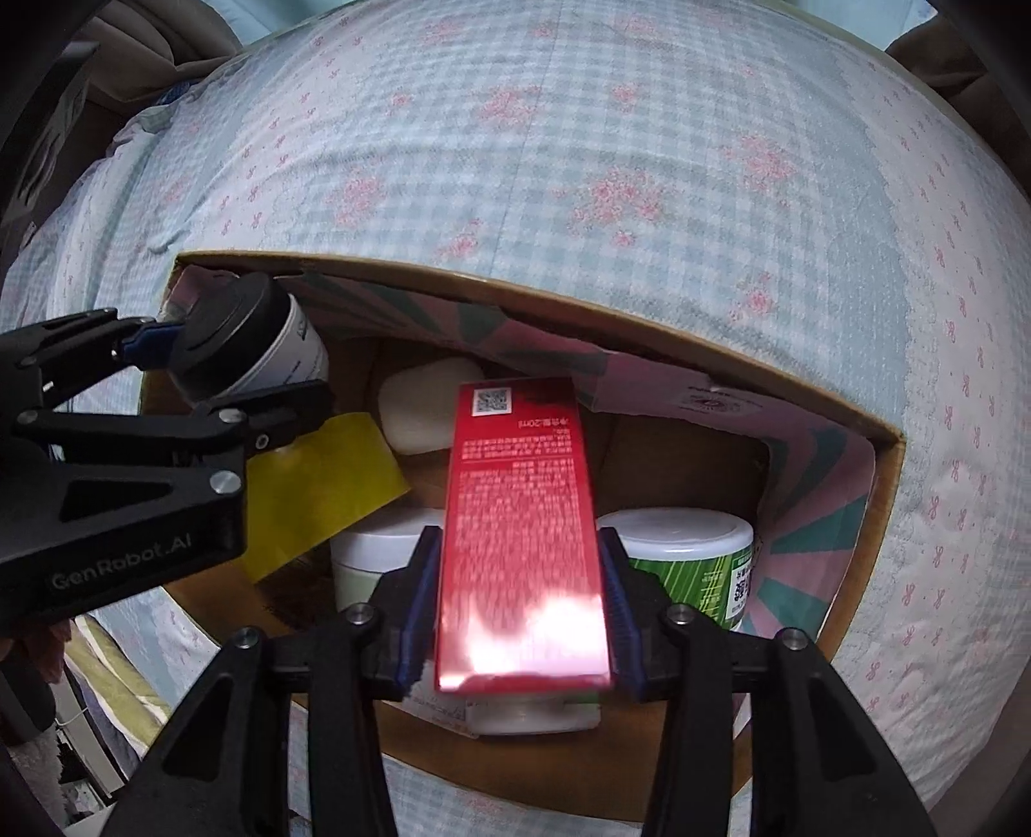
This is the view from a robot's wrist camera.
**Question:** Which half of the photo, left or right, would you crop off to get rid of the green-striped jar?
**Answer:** Right

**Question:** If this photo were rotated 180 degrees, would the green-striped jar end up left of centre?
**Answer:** Yes

